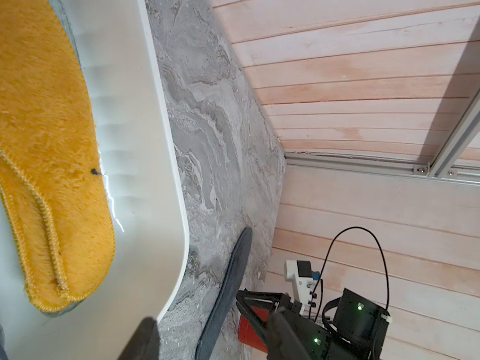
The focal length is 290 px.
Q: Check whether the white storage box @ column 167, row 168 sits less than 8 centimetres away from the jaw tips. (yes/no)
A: no
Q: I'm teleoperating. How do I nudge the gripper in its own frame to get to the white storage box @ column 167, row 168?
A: left 3.9 centimetres, then down 2.3 centimetres, then forward 14.9 centimetres
